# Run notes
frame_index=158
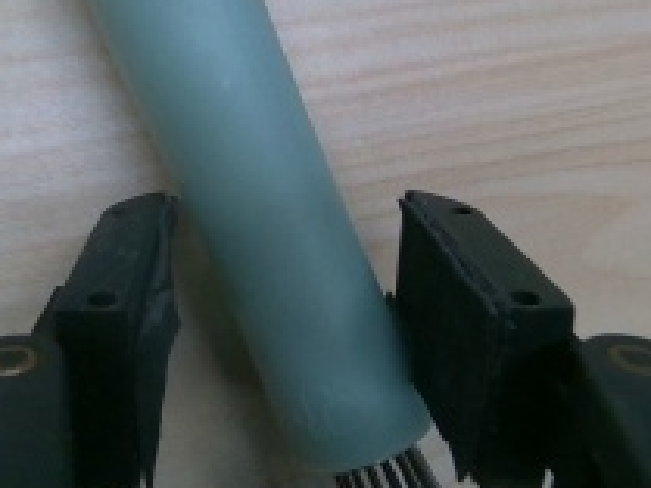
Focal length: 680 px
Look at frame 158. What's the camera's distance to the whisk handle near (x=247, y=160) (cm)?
8.4
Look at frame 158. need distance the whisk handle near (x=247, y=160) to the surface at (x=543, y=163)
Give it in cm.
7.7
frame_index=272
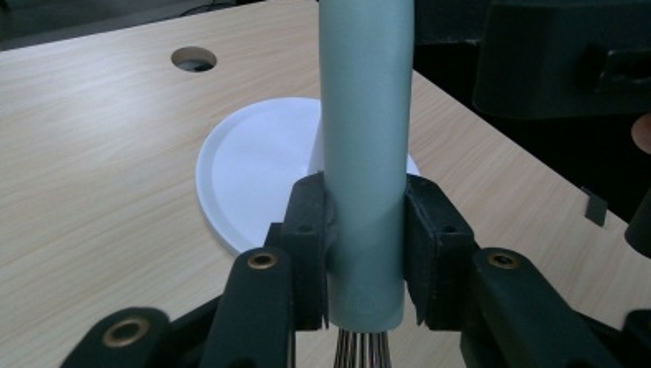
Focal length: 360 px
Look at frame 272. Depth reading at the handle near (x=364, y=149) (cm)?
8.0
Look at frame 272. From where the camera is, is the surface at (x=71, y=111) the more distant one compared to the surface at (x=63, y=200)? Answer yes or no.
Yes.
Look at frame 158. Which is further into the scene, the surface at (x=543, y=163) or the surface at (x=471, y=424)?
surface at (x=543, y=163)
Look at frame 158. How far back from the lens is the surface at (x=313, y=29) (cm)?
12.2
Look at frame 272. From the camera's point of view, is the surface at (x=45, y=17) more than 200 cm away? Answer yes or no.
No.
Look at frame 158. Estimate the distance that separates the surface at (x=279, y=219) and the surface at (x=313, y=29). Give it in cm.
5.2
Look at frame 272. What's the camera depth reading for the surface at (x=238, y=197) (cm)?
29.3
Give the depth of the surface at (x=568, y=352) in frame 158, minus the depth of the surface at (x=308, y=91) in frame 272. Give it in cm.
-34.1
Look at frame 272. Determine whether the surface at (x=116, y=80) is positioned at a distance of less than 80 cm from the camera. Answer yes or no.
Yes.
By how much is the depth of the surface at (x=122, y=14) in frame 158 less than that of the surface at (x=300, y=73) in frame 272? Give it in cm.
33.8
